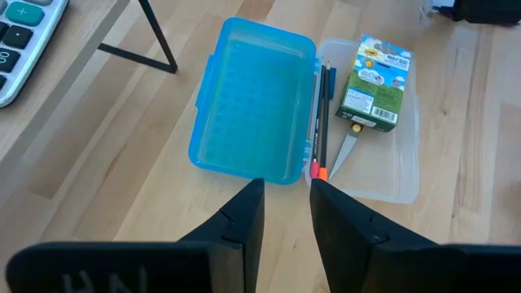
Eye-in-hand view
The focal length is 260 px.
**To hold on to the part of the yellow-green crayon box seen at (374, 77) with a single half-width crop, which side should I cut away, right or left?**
left

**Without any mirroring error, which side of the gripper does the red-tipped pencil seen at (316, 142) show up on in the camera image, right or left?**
right

